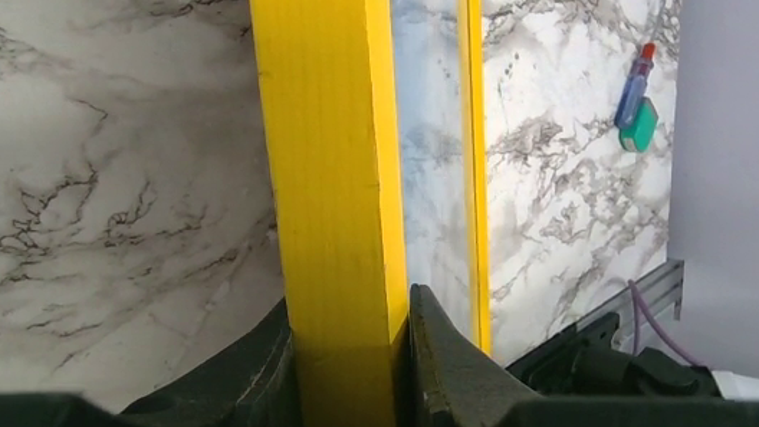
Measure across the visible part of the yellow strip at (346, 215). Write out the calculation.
Actual span ~ 2.4 cm
Edges: (279, 220), (401, 212)
Span in the image = sqrt((401 - 279)**2 + (220 - 212)**2) = 122 px
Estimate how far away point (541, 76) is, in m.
0.494
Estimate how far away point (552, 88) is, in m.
0.509
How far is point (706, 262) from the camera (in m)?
0.771
